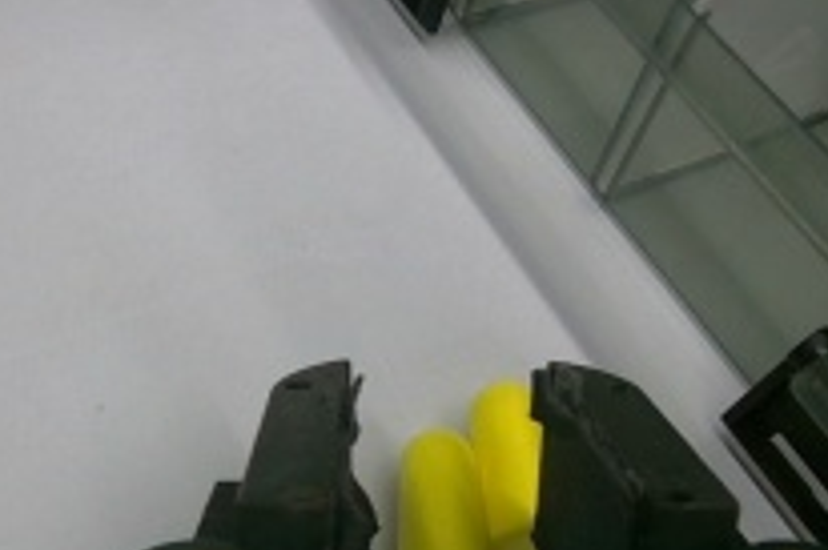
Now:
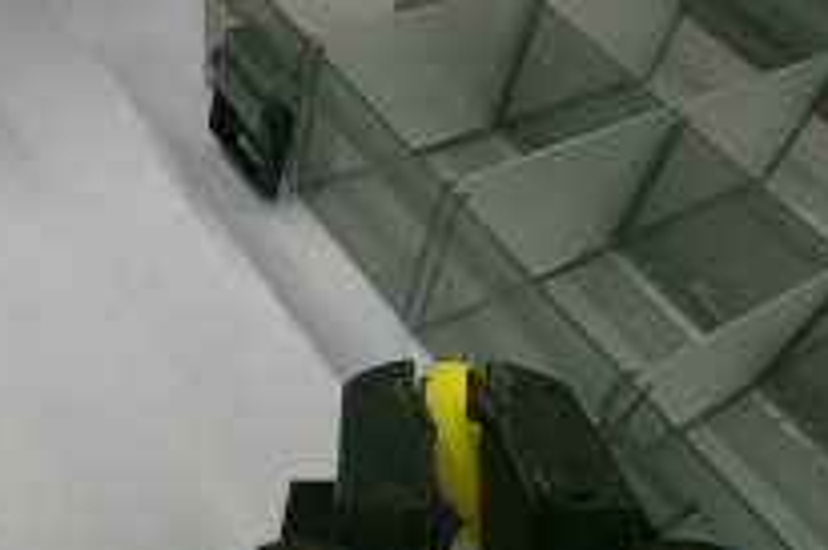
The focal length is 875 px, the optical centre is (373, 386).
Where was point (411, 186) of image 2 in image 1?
[631, 5]
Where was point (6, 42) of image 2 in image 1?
out of view
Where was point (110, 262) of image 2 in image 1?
[242, 99]
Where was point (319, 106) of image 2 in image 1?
out of view
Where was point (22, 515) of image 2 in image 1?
[138, 388]
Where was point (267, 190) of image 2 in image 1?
[427, 22]
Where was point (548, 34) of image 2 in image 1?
out of view
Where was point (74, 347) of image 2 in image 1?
[200, 195]
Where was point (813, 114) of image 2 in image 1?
out of view
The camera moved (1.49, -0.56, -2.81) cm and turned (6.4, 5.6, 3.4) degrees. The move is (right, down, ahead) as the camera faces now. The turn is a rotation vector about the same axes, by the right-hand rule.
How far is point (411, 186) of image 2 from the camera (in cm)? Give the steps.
Same point in image 1: (631, 5)
Lens distortion: small
Corrected for the turn = (631, 5) rotated by (-6.4, -5.6, -3.4) degrees = (513, 112)
Parallax in x = 513 - 411 = 102 px
Pixels from centre = 513 - 373 = 140 px
Depth = (focal length × move right - pixels from centre × move ahead) / parallax = (875 × 1.49 - 140 × (-2.81)) / 102 = (1303.75 - (-393.4)) / 102 = 1697.15 / 102 = 16.6 cm
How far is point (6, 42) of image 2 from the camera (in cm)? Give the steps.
Same point in image 1: out of view, so can't triangulate
Depth by eye ≈ 22.7 cm
